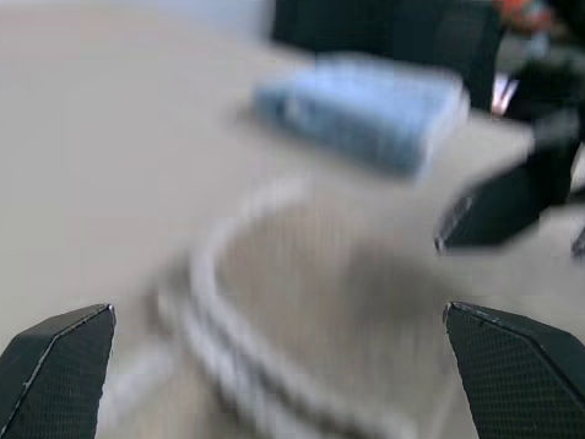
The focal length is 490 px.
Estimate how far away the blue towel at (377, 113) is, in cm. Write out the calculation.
Actual span: about 16.5 cm
Edge pixels: (256, 90), (452, 128)
Span in the image = sqrt((452 - 256)^2 + (128 - 90)^2) = 200 px
Distance = focal length * actual span / span in the image = 490 * 16.5 / 200 = 40.4 cm
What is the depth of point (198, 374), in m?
0.185
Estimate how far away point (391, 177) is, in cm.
38.5
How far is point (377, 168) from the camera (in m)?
0.394
